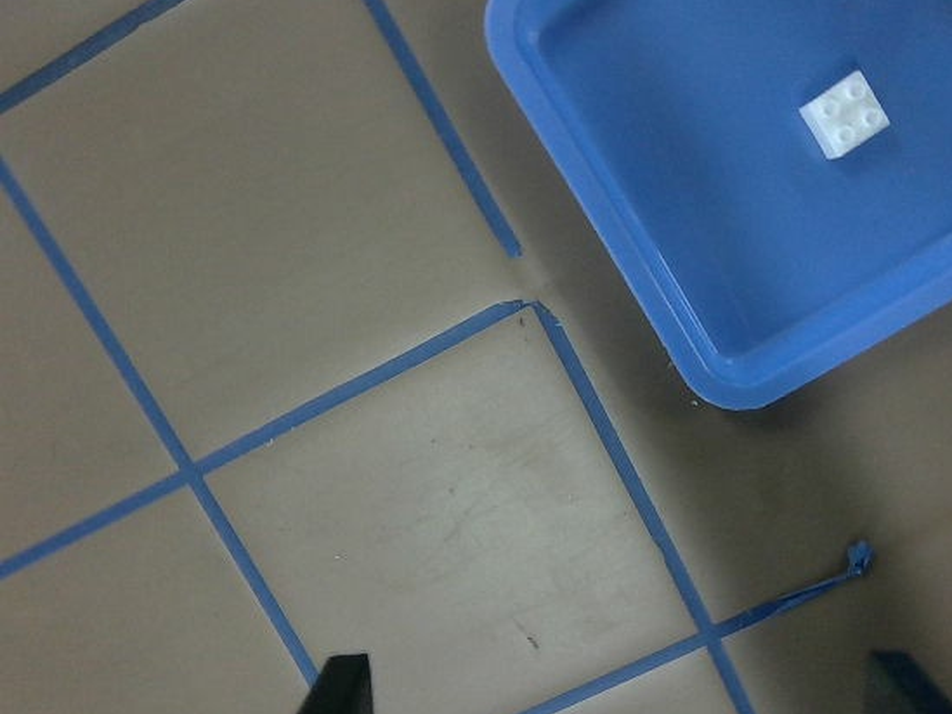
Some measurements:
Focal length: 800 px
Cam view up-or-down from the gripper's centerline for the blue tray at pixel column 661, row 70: up
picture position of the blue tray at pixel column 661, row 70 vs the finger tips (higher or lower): higher
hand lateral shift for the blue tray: right: 0.05 meters
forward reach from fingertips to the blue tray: 0.32 meters
